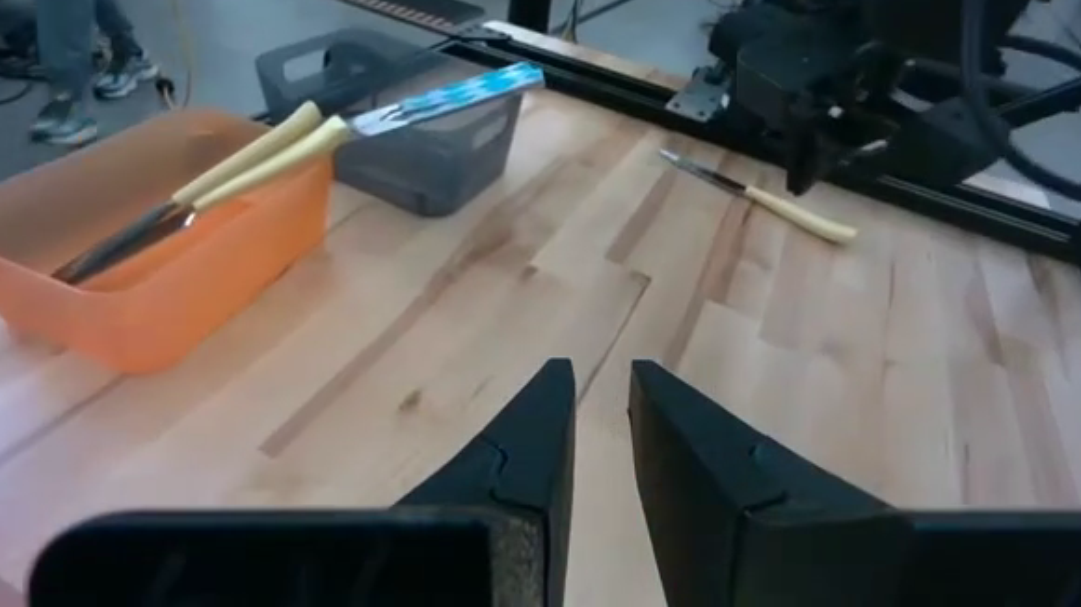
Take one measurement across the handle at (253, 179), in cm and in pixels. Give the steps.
True size: about 10.7 cm
Endpoints: (202, 211), (345, 125)
Size in pixels = sqrt((345 - 202)^2 + (211 - 125)^2) = 167 px
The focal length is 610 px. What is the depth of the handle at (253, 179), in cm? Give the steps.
Depth = focal length * true size / size in pixels = 610 * 10.7 / 167 = 39.1 cm
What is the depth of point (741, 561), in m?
0.061
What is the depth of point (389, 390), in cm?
34.7
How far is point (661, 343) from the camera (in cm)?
41.4
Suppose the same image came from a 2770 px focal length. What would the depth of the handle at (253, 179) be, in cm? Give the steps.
Depth = focal length * true size / size in pixels = 2770 * 10.7 / 167 = 177.5 cm
